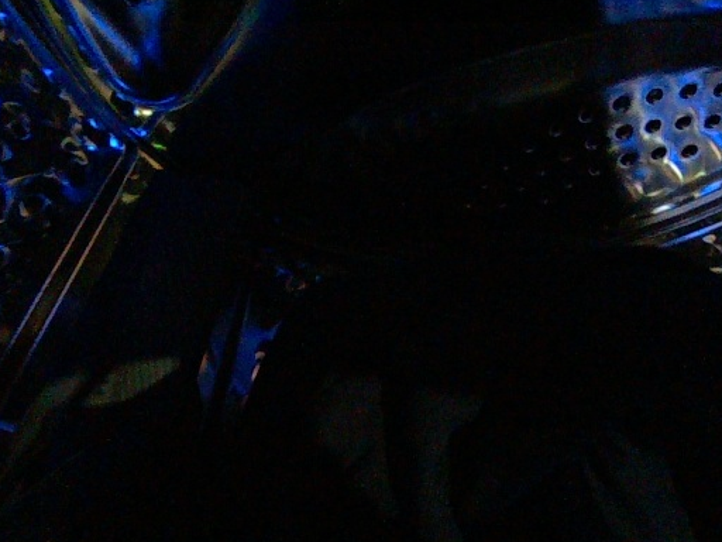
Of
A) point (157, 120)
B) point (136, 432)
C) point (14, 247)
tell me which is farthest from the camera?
point (157, 120)

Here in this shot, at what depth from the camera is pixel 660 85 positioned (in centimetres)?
32.6

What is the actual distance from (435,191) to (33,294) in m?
0.241

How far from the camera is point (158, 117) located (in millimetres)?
336

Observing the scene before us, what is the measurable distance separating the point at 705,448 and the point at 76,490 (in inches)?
3.49

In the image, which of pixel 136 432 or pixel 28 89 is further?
pixel 28 89

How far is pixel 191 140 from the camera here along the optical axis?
34.6 cm

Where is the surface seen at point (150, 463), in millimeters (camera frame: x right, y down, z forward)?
(-31, 28, 81)

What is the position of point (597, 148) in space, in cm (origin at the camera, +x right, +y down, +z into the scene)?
(14.8, -7.6, 35.2)

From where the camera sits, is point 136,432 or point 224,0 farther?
point 224,0

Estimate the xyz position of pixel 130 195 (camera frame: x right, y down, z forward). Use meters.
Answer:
(-0.133, -0.043, 0.329)

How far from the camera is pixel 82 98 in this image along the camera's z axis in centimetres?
31.3

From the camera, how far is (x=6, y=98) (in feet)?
0.887

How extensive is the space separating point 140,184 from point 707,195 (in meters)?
0.346

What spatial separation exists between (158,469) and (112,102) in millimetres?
292

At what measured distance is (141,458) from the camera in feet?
0.257

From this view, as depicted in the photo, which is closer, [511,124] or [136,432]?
[136,432]

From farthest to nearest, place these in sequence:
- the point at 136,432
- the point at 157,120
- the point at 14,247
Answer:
1. the point at 157,120
2. the point at 14,247
3. the point at 136,432

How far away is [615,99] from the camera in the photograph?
335 millimetres

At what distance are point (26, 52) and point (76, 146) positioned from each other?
0.158ft

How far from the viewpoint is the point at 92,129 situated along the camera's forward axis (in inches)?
12.51

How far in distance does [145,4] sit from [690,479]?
312 millimetres

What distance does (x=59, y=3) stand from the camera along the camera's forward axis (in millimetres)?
289
